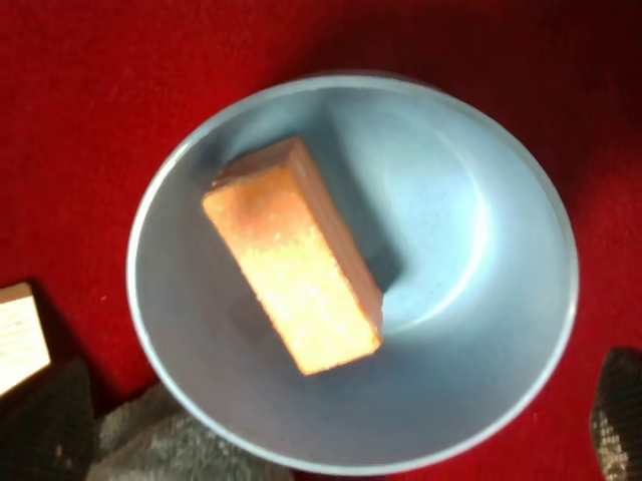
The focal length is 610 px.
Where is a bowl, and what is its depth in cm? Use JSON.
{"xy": [453, 212], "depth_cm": 20.6}
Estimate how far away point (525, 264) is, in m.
0.181
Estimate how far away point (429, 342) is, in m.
0.215
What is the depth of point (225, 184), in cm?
17.5
